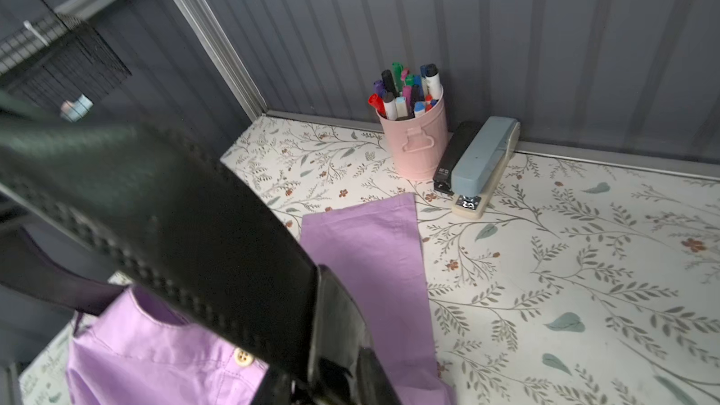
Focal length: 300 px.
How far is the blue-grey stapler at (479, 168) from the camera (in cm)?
39.8
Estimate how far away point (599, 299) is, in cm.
29.9
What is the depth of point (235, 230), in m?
0.082
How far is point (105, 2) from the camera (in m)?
0.575
